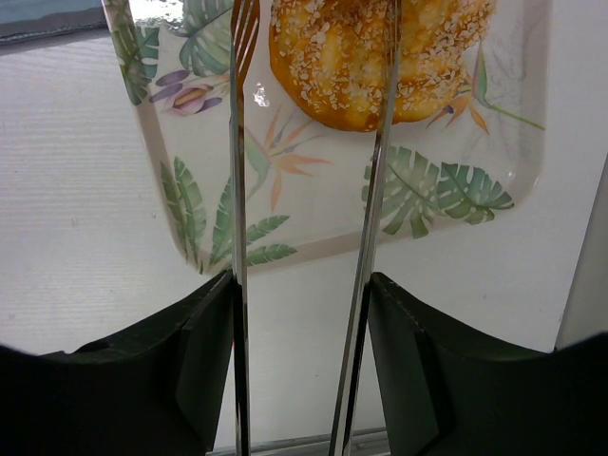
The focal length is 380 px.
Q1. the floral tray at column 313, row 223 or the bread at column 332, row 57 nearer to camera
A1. The bread is nearer.

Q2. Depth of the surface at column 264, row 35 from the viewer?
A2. Its depth is about 9.8 in.

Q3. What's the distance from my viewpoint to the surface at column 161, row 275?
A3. The depth is 11.2 in.

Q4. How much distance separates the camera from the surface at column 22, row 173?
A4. Somewhere near 9.6 in.

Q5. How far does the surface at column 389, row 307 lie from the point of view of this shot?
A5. About 4.2 in from the camera.

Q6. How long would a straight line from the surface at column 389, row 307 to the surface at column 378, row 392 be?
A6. My estimate is 11.7 in.

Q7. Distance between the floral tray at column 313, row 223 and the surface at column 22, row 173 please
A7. About 8.0 in.

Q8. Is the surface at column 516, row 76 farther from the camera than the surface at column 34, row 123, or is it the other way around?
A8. The surface at column 516, row 76, I'd say.

